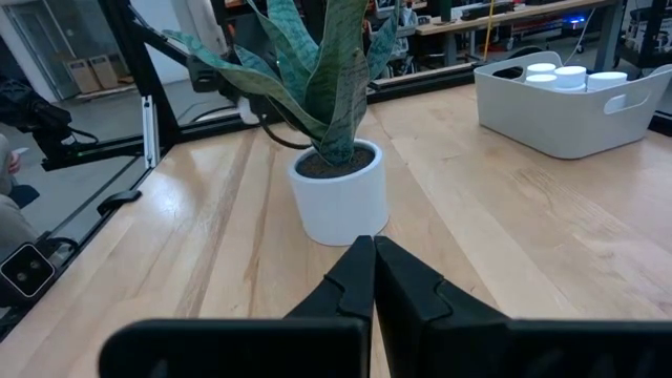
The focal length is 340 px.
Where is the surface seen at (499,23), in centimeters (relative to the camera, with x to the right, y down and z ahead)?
(103.0, -106.4, 213.2)

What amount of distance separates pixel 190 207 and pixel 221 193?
0.045 metres

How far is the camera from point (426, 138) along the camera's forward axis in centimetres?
53.2

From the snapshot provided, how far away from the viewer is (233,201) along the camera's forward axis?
1.507ft

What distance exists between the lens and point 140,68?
0.645 meters

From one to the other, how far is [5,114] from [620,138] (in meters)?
1.004

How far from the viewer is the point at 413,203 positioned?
383mm

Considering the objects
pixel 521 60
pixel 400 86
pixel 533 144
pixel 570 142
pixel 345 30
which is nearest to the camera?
pixel 345 30

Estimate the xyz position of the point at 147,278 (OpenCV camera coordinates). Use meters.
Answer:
(-0.195, 0.090, 0.346)

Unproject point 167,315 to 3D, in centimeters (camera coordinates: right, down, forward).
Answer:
(-14.9, 11.0, 29.7)

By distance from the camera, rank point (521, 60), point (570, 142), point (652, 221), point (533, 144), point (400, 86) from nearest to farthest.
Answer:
point (652, 221), point (570, 142), point (533, 144), point (521, 60), point (400, 86)

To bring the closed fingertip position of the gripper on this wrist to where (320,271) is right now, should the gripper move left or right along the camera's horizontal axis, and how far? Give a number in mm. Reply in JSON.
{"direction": "left", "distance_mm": 25}

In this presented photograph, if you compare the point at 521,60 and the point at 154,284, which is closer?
the point at 154,284

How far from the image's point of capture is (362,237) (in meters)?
0.103

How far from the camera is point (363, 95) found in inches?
11.18

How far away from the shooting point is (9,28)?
150.13 inches

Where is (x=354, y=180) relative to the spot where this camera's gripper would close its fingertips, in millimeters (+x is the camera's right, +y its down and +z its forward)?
(5, -28, 192)

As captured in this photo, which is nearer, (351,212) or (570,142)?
(351,212)

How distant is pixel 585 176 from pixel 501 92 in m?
0.152

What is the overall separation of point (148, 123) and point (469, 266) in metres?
0.639

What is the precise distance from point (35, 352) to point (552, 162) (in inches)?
21.97

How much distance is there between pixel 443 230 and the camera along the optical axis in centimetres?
33.2

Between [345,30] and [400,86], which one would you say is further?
[400,86]

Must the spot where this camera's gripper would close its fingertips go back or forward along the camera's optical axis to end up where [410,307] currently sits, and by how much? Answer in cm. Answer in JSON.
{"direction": "back", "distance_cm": 4.4}

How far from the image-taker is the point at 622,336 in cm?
3.4

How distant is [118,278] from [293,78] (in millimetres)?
279

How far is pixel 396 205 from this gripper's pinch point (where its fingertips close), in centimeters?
28.1
